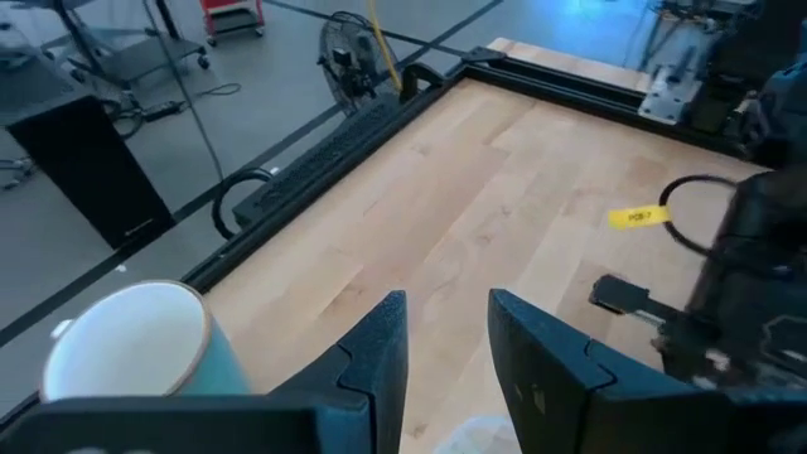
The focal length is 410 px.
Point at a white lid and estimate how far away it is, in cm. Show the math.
Pixel: (127, 347)
Edge pixels: (55, 343), (208, 335)
Apparent size = sqrt((208 - 55)**2 + (343 - 335)**2) = 153 px
Real size ~ 9.4 cm
Depth = focal length * real size / apparent size = 410 * 9.4 / 153 = 25.2 cm
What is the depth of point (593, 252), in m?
0.45
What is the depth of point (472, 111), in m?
0.66
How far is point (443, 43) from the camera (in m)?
3.22
